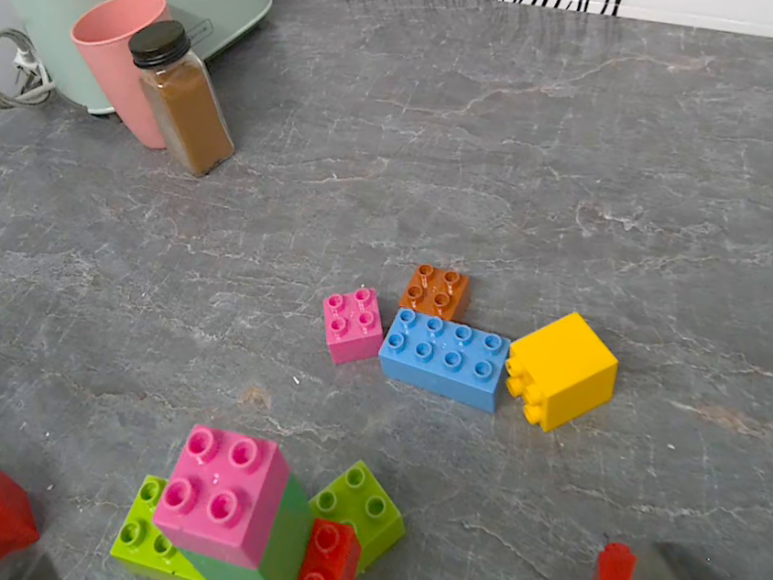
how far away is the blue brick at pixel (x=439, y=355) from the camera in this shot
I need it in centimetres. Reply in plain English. Looking through the camera, the blue brick at pixel (x=439, y=355) is about 32.2 centimetres away.
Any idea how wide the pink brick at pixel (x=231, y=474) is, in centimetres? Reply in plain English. To grasp the pink brick at pixel (x=231, y=474), the gripper must open about 3.5 centimetres.
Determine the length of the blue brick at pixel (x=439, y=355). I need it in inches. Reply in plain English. The longest measurement of the blue brick at pixel (x=439, y=355) is around 2.5 inches.
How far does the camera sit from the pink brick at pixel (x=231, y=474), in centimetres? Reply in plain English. The depth of the pink brick at pixel (x=231, y=474) is 19.5 centimetres.
